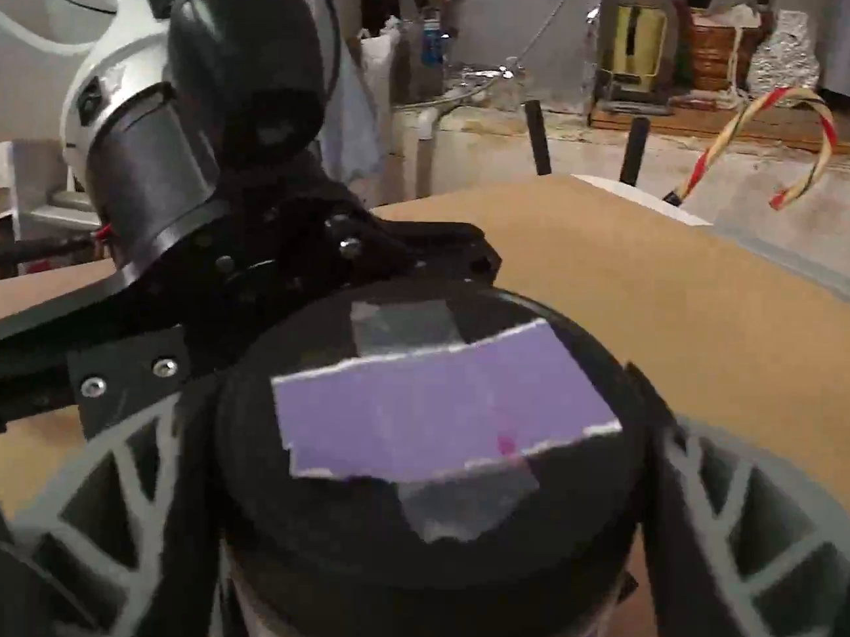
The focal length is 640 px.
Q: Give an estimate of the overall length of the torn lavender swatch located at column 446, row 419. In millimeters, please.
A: It's 52 mm long.
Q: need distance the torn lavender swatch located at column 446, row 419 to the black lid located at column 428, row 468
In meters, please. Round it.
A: That's roughly 0.01 m.
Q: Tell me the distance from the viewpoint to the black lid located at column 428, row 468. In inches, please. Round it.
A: I'd estimate 4 in.
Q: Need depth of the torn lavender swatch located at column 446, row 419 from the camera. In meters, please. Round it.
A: Its depth is about 0.10 m.
